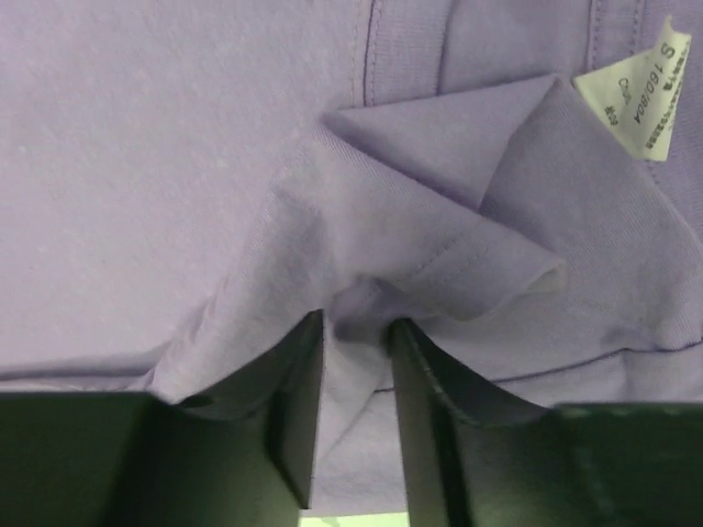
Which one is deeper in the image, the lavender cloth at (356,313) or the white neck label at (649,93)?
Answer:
lavender cloth
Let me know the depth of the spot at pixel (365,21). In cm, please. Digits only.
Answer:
11.6
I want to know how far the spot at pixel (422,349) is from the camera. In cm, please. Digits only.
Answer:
10.6
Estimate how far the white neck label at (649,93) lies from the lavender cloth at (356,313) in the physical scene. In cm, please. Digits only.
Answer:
10.5
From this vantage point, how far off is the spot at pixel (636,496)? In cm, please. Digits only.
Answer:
2.9
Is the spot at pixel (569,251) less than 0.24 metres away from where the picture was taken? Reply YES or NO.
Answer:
YES.
